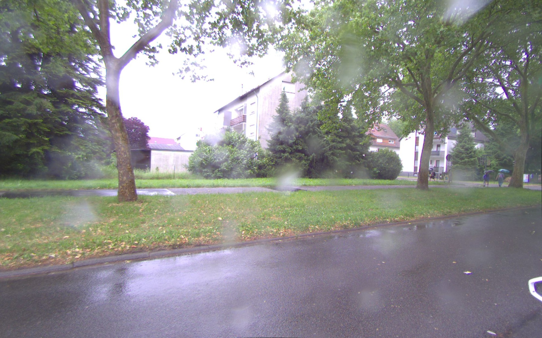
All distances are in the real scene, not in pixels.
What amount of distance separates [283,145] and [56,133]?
19198 millimetres

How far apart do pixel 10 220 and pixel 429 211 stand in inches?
438

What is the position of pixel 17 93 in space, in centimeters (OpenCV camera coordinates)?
(-1491, -434, 1620)

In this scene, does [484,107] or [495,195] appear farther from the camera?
[484,107]

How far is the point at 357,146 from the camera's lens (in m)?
33.5

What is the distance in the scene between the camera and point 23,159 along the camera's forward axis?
20.7m

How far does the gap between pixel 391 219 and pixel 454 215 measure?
3.72 meters

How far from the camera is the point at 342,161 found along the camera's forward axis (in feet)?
107

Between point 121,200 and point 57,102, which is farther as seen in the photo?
point 57,102

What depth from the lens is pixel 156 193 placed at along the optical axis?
918 cm

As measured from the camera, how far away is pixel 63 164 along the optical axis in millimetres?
19335

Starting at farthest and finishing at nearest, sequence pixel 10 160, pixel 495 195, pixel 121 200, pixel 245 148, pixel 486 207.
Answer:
1. pixel 245 148
2. pixel 10 160
3. pixel 495 195
4. pixel 486 207
5. pixel 121 200

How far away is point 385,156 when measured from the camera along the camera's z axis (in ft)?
114

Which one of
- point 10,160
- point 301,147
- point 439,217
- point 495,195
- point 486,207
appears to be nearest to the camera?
point 439,217

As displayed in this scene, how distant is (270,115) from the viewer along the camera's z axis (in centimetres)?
3462

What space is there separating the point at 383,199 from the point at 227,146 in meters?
16.8

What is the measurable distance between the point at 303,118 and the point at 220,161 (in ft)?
39.6

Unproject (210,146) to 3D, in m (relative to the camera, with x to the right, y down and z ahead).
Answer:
(-5.55, -2.12, 24.55)

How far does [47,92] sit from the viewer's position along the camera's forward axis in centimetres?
1786

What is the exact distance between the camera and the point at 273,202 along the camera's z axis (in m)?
9.03

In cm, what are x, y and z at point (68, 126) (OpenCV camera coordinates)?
(-1390, -294, 1885)

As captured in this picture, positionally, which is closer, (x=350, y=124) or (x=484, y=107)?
(x=484, y=107)

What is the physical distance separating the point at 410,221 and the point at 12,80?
24818 millimetres
